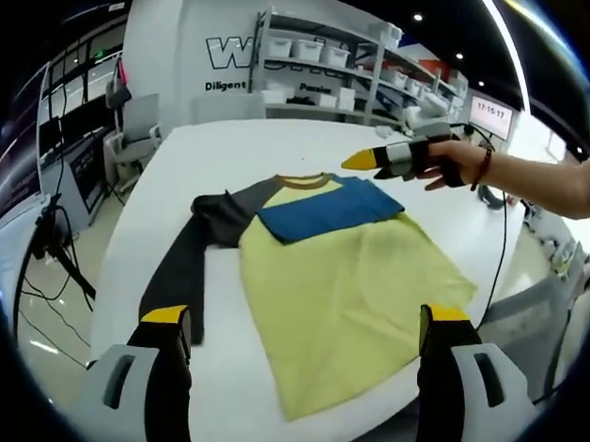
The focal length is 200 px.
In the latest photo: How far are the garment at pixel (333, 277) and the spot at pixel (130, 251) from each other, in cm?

33

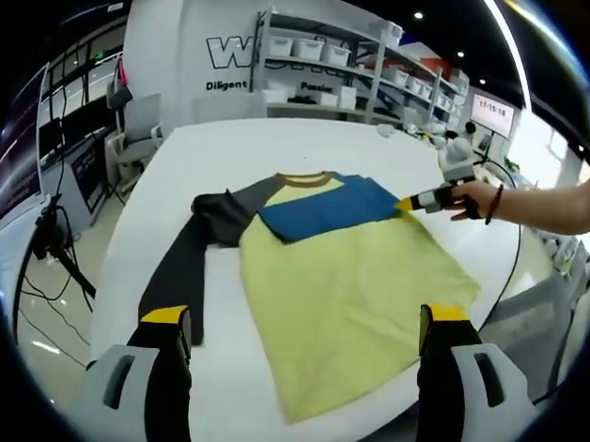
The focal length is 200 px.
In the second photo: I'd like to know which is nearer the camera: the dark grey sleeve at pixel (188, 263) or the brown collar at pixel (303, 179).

dark grey sleeve

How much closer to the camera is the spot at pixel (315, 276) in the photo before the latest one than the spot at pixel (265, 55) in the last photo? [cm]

120

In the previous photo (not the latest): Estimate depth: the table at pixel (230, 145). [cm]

62

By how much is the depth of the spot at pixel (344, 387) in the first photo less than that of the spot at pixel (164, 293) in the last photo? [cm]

6

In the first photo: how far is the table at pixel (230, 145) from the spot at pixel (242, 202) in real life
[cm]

35

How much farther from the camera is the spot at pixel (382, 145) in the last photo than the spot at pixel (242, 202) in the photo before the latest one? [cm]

45

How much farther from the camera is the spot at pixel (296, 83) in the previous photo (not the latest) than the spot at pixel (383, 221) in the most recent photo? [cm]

195

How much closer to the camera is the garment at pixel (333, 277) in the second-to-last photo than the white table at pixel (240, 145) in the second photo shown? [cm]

35

